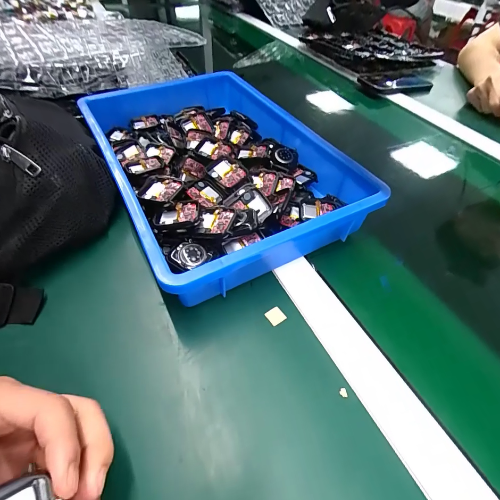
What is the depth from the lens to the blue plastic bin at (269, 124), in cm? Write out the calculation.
Edge pixels: (159, 286), (386, 184)
Physical size parallel to the image plane ≈ 33.3 cm
Size in the image = √((386 − 159)² + (286 − 184)²) = 249 px
Focal length ≈ 300 px
Distance from the camera = focal length × physical size ÷ size in the image = 300 × 33.3 ÷ 249 = 40.1 cm
